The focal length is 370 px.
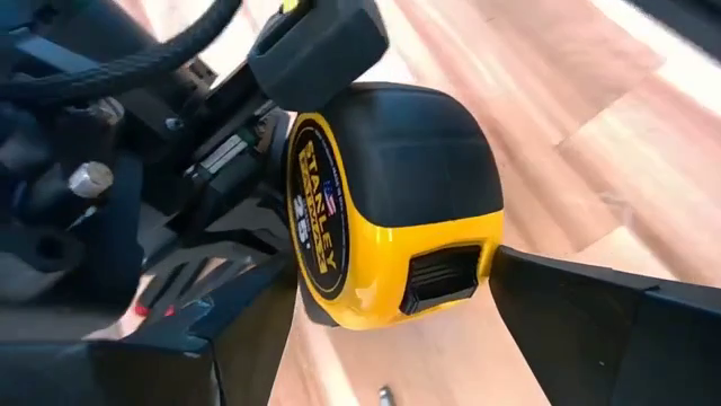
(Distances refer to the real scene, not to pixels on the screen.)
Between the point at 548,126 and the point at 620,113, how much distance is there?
0.024 meters

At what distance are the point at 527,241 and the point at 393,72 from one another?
4.45 inches

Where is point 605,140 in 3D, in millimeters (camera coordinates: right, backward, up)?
(90, -134, 24)

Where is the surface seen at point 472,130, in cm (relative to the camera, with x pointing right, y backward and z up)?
(3.0, -10.1, 2.1)

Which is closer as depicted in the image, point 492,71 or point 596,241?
point 596,241

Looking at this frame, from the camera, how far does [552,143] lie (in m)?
0.145

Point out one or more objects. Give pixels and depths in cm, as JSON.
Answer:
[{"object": "chunky yellow-and-black tape measure", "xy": [389, 209], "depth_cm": 8.9}]

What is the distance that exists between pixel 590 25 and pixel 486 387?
0.149 m

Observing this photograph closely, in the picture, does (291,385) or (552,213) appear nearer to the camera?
(552,213)

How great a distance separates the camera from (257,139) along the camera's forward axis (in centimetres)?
11.6

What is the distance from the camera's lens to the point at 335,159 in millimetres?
97

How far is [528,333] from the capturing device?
0.285ft

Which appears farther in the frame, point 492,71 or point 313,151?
point 492,71

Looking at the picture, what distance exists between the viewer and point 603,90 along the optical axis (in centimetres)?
13.8

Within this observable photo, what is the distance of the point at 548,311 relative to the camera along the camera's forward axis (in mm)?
79

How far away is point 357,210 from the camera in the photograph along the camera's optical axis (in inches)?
3.59

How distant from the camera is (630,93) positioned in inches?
5.22

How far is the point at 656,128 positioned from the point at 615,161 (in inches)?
0.65
